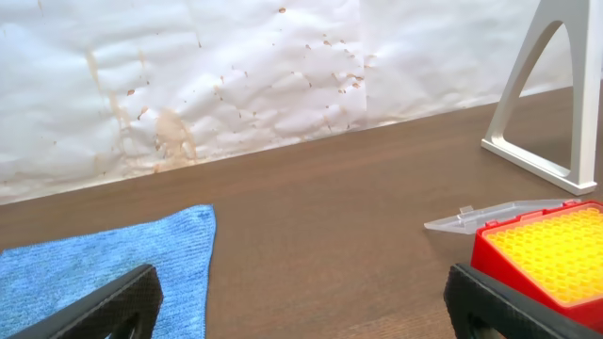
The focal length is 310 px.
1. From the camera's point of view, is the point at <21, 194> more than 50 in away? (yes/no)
No.
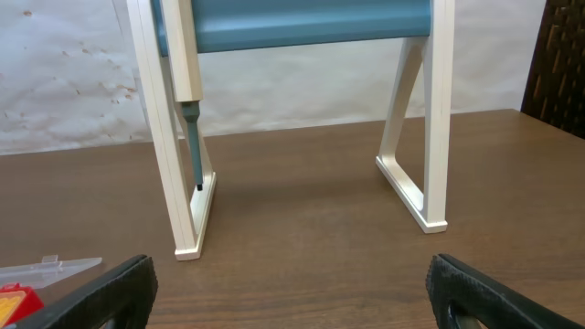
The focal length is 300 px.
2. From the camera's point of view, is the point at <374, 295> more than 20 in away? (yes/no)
No.
